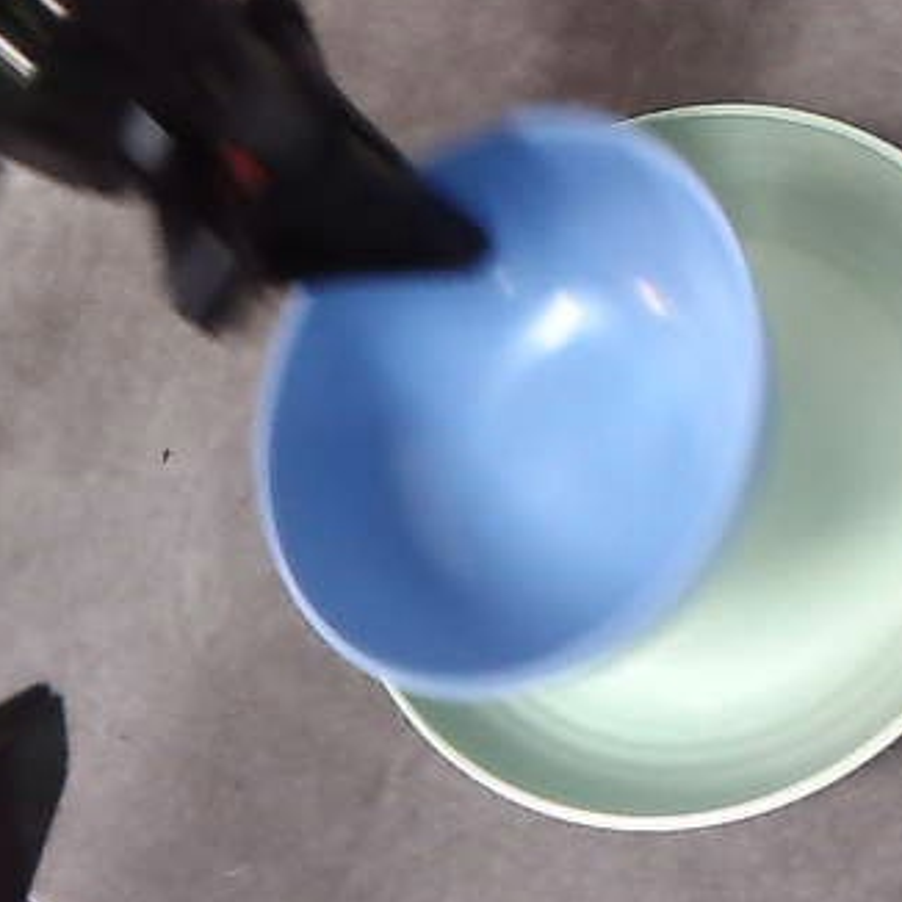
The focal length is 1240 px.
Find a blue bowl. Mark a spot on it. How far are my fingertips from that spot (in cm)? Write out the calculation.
Where the fingertips would meet: pixel (532, 722), depth ≈ 12.3 cm
Blue bowl: pixel (510, 446), depth ≈ 34.7 cm
Forward = object depth − fingertip depth = 34.7 − 12.3 = 22.4 cm
Right of the fingertips ≈ -0.4 cm
Down from the fingertips ≈ -2.3 cm
Straight-line distance = √(forward² + right² + down²) = √(22.4² + (-0.4)² + (-2.3)²) = 22.5 cm
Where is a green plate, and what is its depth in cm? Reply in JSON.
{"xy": [853, 593], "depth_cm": 31.8}
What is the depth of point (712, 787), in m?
0.307
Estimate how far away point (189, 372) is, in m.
0.453
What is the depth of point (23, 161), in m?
0.268
